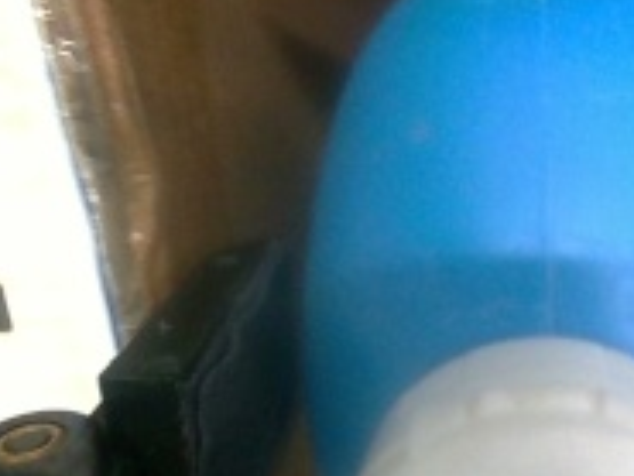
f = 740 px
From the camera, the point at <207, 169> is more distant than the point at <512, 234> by three centimetres.
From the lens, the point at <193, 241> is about nine centimetres away.
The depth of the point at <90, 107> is eight centimetres.
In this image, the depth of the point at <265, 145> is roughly twelve centimetres.
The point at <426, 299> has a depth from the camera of seven centimetres.
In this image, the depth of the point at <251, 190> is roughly eleven centimetres.
